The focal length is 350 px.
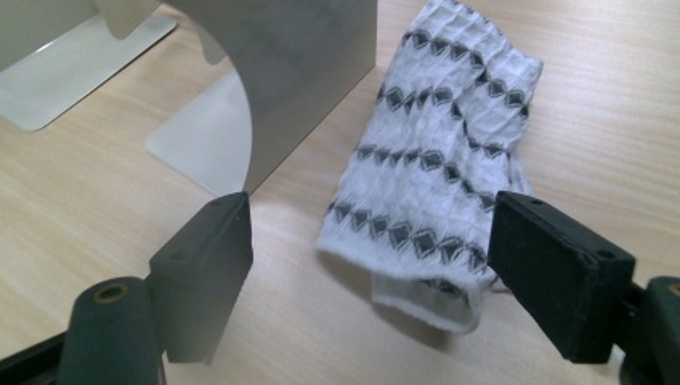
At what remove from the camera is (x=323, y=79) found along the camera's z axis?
0.192 m

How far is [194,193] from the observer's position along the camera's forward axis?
0.190 metres

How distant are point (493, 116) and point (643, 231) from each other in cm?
8.7

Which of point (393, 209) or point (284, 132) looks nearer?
point (393, 209)

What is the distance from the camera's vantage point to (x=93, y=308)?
57 mm

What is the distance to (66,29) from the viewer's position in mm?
286

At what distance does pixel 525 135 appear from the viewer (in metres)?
0.197

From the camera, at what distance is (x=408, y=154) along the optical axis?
0.160 metres

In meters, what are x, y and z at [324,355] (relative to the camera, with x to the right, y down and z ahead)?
(-0.006, 0.067, 0.142)

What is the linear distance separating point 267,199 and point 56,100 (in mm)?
180

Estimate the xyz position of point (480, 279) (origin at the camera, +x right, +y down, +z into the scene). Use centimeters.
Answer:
(4.8, 3.0, 11.8)

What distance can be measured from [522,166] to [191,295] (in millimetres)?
175

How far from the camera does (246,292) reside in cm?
15.9

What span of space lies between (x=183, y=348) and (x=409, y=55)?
0.173 m

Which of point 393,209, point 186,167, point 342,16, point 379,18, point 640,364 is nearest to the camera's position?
point 640,364

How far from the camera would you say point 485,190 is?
15.6 cm

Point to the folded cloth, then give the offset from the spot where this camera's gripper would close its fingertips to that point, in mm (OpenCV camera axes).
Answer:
(437, 182), offset (32, -11, 32)
